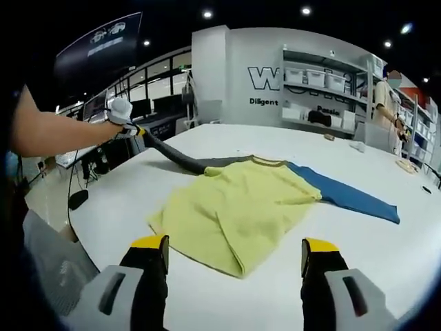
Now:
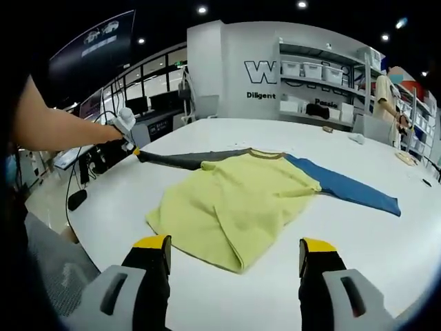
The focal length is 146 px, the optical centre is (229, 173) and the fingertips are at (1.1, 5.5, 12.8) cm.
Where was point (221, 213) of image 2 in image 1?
[223, 219]
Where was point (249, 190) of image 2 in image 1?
[251, 197]
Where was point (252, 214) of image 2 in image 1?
[253, 221]
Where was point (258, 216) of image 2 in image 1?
[260, 222]
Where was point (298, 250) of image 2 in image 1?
[300, 250]
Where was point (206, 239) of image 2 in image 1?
[207, 244]
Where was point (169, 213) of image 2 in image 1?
[171, 217]
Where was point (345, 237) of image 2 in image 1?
[346, 244]
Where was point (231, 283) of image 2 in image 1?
[231, 288]
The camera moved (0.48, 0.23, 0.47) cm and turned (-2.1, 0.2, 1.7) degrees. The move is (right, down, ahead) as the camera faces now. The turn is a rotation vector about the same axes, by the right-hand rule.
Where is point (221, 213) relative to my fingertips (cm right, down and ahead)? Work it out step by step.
Same point in image 1: (223, 219)
Lens distortion: small
Corrected for the turn = (223, 219) rotated by (2.1, -0.2, -1.7) degrees = (224, 213)
Disparity in x = 224 - 221 = 3 px, too small to triangulate
Depth by eye ≈ 25.7 cm
Right of the camera ≈ -1.4 cm
Down from the camera ≈ 7.3 cm
From the fingertips = (right, down, depth) - fingertips = (-1.4, 7.3, 25.7) - (1.1, 5.5, 12.8) = (-2.5, 1.8, 12.9) cm
Between the fingers? no
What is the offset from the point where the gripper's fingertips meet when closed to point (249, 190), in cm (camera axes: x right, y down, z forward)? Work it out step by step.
Same point in image 1: (251, 197)
Lens distortion: small
Corrected for the turn = (251, 197) rotated by (2.1, -0.2, -1.7) degrees = (251, 191)
Disparity in x = 251 - 249 = 2 px, too small to triangulate
Depth by eye ≈ 31.6 cm
Right of the camera = (x - centre x) × depth / focal length = (249 - 229) × 31.6 / 146 = 4.3 cm
Down from the camera = (y - centre y) × depth / focal length = (190 - 173) × 31.6 / 146 = 3.7 cm
From the fingertips = (right, down, depth) - fingertips = (4.3, 3.7, 31.6) - (1.1, 5.5, 12.8) = (3.2, -1.8, 18.8) cm
Between the fingers? no
